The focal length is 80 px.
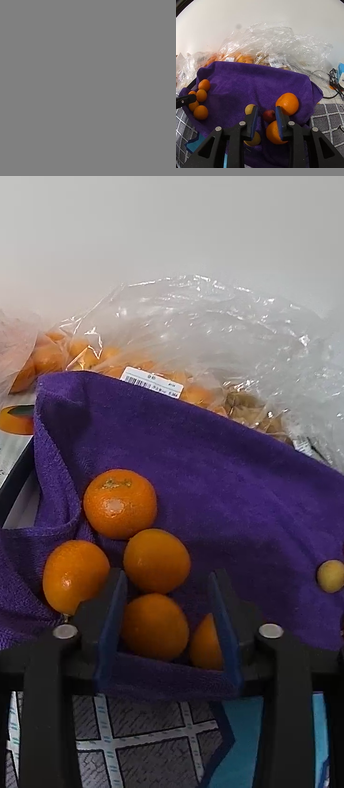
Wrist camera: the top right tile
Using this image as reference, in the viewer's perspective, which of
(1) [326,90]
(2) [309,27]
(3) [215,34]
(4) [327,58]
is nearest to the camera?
(1) [326,90]

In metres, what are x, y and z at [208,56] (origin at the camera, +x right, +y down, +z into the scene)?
(-0.247, -0.132, 0.307)

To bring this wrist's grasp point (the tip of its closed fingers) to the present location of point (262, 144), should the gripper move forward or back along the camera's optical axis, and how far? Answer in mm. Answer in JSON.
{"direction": "back", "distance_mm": 28}

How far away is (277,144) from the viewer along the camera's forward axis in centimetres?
9.0

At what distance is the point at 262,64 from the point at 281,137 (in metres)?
0.202

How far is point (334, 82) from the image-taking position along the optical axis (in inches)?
7.55

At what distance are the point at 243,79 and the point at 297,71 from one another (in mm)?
160

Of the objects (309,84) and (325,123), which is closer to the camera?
(325,123)

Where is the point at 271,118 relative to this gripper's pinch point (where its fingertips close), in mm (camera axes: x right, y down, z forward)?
(5, 12, -6)

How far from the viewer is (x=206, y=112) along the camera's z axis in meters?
0.131

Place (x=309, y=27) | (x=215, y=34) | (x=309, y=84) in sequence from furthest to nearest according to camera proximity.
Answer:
(x=215, y=34) → (x=309, y=27) → (x=309, y=84)

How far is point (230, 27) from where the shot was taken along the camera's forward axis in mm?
296

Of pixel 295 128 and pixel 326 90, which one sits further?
pixel 326 90

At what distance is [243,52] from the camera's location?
293mm

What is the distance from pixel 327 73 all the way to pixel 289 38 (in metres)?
0.202

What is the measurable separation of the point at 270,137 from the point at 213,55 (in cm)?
39.0

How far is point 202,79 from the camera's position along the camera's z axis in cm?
21.8

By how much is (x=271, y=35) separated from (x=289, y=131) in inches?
12.18

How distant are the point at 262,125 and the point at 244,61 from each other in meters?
0.213

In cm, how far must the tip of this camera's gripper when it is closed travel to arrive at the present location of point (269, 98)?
4.7

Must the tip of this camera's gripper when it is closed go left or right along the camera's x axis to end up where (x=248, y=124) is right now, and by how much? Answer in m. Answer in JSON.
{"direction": "left", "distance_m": 0.026}

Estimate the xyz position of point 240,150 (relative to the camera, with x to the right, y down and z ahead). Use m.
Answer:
(-0.016, 0.049, 0.043)

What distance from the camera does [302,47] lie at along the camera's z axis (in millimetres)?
227

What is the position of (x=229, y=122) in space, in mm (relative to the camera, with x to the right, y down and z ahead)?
(-60, 72, 133)

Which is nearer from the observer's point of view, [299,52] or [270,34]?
[299,52]

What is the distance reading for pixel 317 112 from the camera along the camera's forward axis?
13.2cm

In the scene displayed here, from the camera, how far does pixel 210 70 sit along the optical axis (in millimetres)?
253
